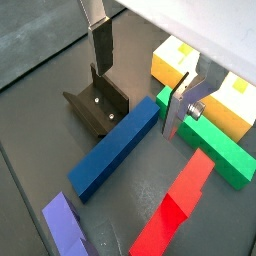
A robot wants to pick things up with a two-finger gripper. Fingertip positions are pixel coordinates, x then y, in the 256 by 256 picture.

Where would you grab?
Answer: [[112, 125], [142, 154]]

